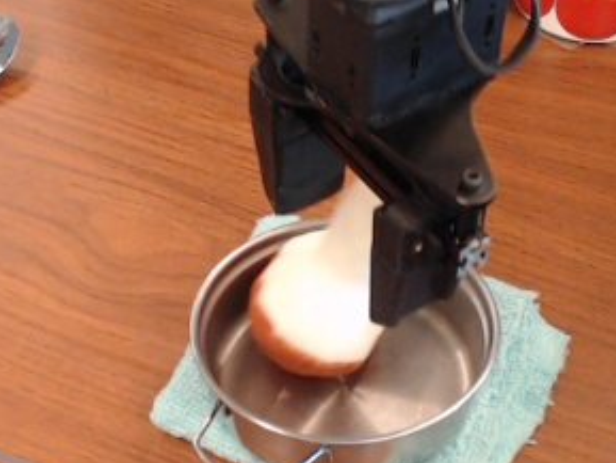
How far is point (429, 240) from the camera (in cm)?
34.1
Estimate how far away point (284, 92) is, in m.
0.372
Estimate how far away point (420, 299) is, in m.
0.375
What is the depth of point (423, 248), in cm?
34.2
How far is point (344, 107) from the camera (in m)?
0.341
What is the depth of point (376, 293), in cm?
36.6
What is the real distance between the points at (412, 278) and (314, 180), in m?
0.070
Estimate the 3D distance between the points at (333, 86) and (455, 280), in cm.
6.9
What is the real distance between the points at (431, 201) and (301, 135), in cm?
7.2
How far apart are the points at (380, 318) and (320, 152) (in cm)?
5.9
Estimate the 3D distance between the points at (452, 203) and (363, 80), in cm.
4.0
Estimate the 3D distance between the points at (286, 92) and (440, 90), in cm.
5.0
